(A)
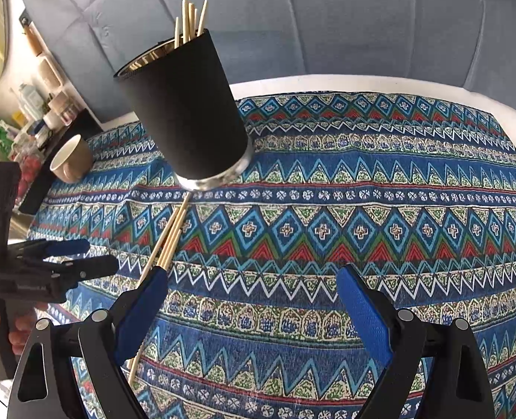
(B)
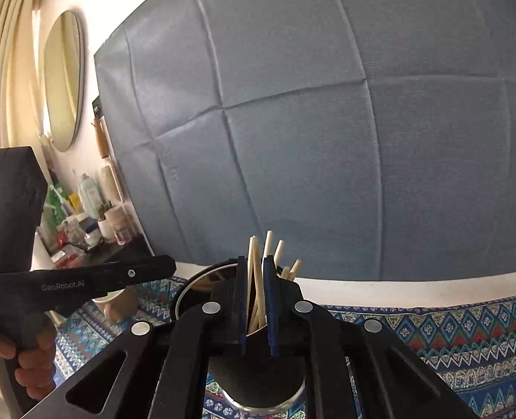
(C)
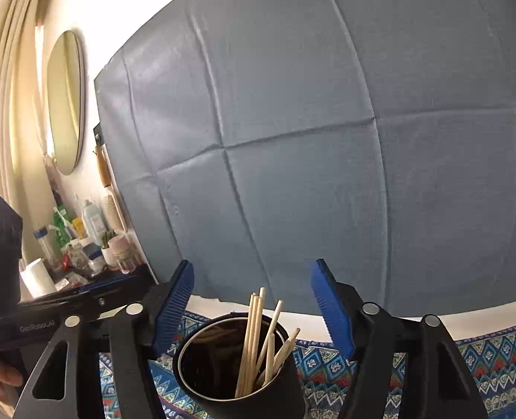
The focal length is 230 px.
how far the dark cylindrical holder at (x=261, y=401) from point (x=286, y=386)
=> 2.7 centimeters
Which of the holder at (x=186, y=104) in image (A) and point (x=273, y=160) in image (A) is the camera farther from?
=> point (x=273, y=160) in image (A)
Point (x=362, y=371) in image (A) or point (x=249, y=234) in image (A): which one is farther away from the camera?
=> point (x=249, y=234) in image (A)
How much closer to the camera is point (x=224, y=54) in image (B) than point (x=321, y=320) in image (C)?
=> 8.0 centimeters
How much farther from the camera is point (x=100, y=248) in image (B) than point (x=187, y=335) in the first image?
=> 37.4 centimeters
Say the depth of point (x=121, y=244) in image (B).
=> 55.3 centimeters
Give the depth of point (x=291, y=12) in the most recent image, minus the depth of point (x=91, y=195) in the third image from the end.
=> -13.0 centimeters
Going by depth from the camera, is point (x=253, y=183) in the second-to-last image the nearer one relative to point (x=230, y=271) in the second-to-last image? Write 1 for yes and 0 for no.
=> 0
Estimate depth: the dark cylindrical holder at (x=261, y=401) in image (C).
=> 12.4 centimeters
